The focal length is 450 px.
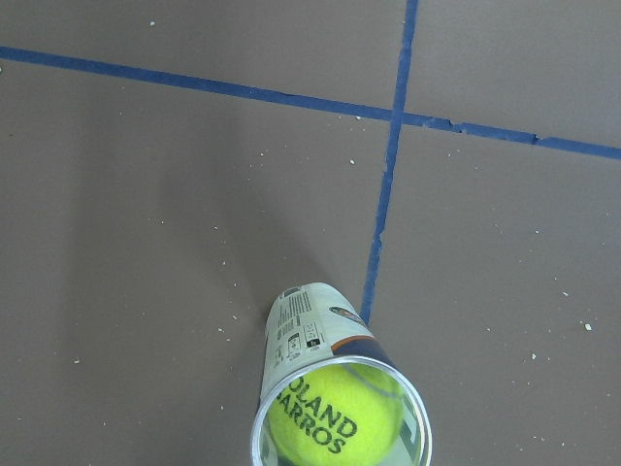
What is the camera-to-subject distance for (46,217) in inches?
14.86

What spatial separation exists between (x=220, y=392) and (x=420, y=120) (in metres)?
0.295

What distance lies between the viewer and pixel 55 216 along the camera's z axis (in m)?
0.378

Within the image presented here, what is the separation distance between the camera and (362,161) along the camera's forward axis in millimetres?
390

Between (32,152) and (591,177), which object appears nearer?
(32,152)

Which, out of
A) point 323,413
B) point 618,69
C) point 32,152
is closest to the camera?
point 323,413

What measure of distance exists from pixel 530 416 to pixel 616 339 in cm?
10.8

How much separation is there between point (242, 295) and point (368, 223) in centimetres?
12.6

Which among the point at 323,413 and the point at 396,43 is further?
the point at 396,43

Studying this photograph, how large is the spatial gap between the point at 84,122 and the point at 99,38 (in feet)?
0.231

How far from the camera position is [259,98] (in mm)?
381

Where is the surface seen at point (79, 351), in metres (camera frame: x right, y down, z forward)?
(-0.199, 0.101, 0.387)

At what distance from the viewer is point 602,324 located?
41.4 cm

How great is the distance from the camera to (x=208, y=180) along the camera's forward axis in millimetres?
383

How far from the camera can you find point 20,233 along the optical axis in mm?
377

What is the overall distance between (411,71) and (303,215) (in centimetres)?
15.5

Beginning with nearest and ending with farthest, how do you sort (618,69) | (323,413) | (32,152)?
(323,413) < (32,152) < (618,69)

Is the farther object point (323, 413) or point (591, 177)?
point (591, 177)

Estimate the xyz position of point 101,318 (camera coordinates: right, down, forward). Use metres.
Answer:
(-0.179, 0.072, 0.386)

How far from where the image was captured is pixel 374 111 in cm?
38.7

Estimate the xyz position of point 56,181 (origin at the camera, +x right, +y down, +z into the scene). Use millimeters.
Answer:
(-212, -45, 376)

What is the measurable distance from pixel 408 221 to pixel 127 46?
279mm

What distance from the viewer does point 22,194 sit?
37.5cm
